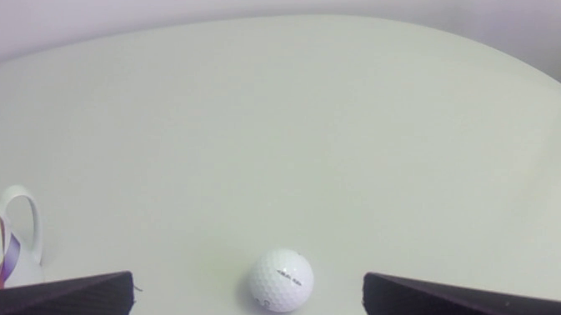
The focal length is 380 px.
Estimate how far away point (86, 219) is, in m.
0.33
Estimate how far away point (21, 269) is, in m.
0.25
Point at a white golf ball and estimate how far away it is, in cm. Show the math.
Pixel: (280, 276)
Edge pixels: (254, 264), (309, 296)
Size in pixels = sqrt((309 - 254)^2 + (296 - 264)^2) = 64 px
True size ≈ 4.2 cm
Depth = focal length * true size / size in pixels = 380 * 4.2 / 64 = 24.9 cm
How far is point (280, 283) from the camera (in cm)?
23.8
